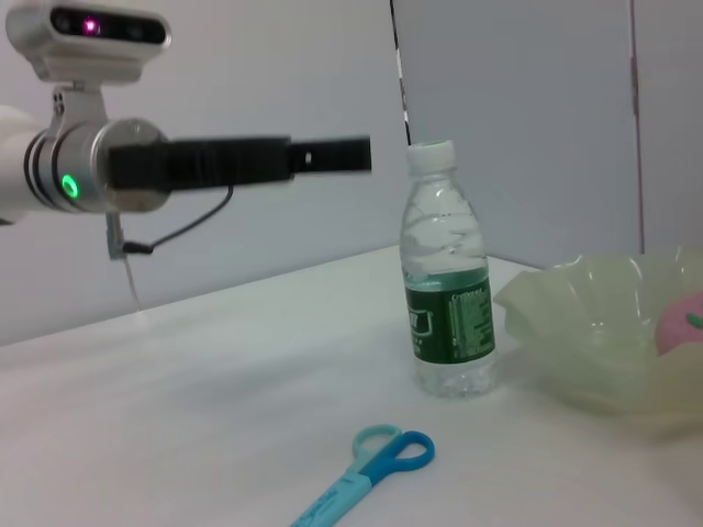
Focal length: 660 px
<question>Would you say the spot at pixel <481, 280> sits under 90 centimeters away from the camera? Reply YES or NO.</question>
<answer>YES</answer>
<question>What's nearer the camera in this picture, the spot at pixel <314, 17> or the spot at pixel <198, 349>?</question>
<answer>It looks like the spot at pixel <198, 349> is nearer.</answer>
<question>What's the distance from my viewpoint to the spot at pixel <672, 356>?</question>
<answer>36.4 centimeters.</answer>
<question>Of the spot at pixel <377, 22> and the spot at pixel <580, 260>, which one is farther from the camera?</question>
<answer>The spot at pixel <377, 22> is further away.</answer>
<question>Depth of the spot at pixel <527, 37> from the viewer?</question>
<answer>66.3 centimeters, roughly.</answer>
